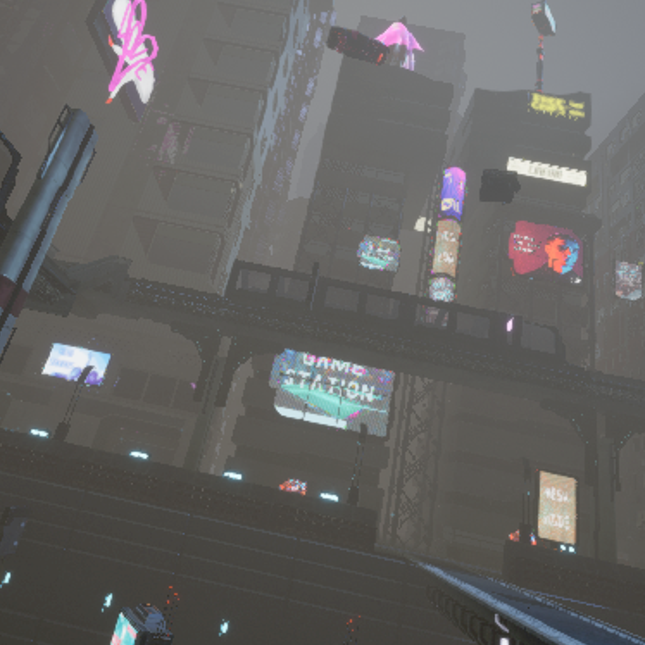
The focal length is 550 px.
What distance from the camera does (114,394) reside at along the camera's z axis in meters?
49.0

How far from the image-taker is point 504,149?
52.2m

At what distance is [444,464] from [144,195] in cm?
3760

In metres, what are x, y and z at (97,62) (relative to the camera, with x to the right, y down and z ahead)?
(-25.53, -29.52, 58.72)

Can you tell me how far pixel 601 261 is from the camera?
64.6 m

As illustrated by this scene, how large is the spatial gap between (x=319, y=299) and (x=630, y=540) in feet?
124

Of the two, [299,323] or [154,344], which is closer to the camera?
[299,323]

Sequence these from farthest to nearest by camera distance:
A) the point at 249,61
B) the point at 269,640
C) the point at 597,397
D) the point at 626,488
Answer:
the point at 249,61, the point at 626,488, the point at 597,397, the point at 269,640

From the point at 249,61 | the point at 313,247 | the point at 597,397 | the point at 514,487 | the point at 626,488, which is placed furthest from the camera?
the point at 249,61

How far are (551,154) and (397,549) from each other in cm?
3806

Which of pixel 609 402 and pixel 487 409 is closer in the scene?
pixel 609 402

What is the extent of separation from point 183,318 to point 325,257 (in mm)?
15937

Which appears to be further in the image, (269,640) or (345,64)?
(345,64)

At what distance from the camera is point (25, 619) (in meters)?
30.6

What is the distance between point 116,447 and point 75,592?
57.2 ft

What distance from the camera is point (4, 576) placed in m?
31.1

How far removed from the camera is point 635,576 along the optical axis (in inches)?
1296

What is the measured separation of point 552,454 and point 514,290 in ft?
45.5

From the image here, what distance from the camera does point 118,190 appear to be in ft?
178

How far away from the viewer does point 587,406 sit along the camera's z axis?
126ft

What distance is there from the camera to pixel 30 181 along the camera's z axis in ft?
178

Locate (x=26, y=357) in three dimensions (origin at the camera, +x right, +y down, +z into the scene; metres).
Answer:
(-26.01, 2.70, 49.60)

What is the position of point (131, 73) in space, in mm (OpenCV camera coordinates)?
(-18995, -24919, 51742)
